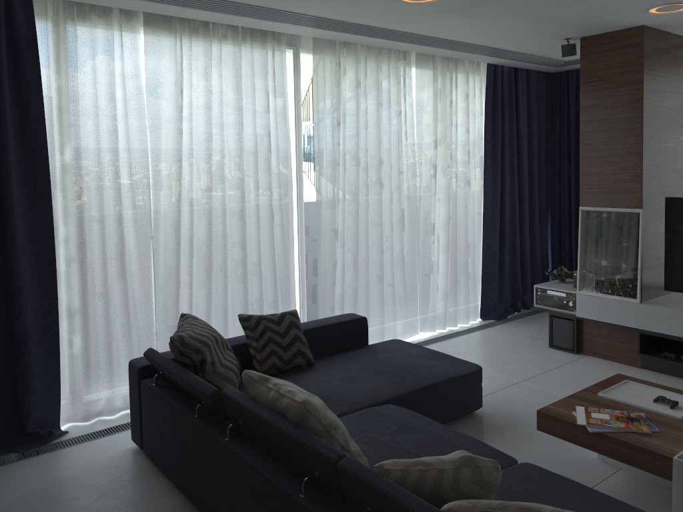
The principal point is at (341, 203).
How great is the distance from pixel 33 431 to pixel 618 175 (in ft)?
14.2

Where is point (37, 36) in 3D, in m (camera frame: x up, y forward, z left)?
(0.95, 3.35, 1.73)

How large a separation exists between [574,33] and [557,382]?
103 inches

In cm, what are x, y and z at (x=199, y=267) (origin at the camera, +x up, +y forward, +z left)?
(-44, 411, 99)

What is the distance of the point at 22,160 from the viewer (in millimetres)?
3348

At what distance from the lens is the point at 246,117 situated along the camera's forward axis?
4309 mm

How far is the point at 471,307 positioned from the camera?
5832 mm

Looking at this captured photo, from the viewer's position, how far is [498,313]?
6.05 meters

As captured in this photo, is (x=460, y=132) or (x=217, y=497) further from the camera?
(x=460, y=132)

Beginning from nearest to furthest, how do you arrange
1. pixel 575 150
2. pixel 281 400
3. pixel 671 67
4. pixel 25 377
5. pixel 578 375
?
pixel 281 400 → pixel 25 377 → pixel 578 375 → pixel 671 67 → pixel 575 150

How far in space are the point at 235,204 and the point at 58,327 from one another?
1389mm

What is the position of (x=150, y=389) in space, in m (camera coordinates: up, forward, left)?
(-0.96, 3.05, 0.99)

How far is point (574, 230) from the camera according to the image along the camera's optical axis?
20.7 feet

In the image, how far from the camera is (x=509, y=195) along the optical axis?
6.10m

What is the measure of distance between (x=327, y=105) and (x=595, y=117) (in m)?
2.11

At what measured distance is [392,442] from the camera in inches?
103

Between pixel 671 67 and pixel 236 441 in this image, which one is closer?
pixel 236 441

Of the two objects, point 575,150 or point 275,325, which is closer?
point 275,325

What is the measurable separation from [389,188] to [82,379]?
9.04 feet

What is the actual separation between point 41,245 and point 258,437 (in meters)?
1.90

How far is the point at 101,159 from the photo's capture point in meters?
3.64

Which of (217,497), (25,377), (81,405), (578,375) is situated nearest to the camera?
(217,497)

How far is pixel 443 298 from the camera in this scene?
5.54 metres
